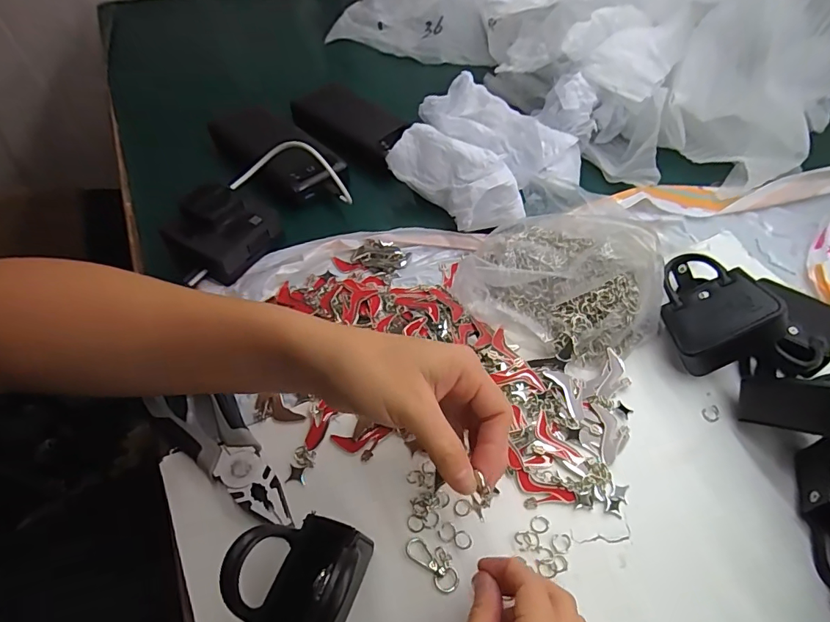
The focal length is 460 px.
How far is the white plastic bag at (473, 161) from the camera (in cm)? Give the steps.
Edges: (430, 96), (576, 191)
Actual size ≈ 17.9 cm
Apparent size = √((576 - 430)² + (191 - 96)²) = 174 px
Depth = focal length × actual size / apparent size = 460 × 17.9 / 174 = 47.3 cm
